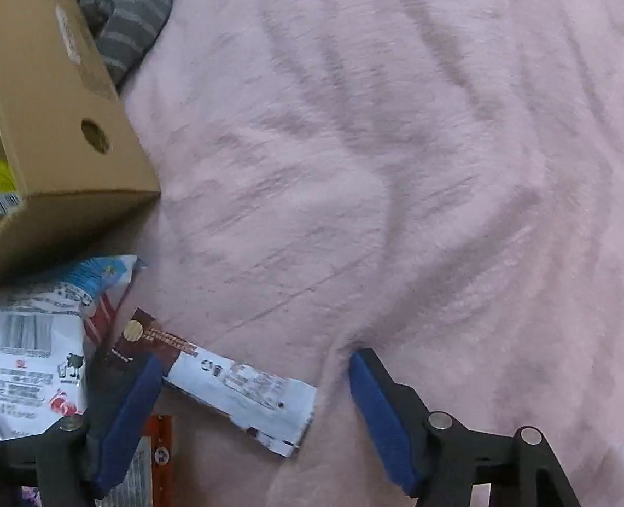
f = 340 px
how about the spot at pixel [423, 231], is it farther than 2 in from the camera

yep

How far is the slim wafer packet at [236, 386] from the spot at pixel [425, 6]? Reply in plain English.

Looks like 7.8 in.

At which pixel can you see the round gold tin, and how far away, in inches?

This photo doesn't show any round gold tin.

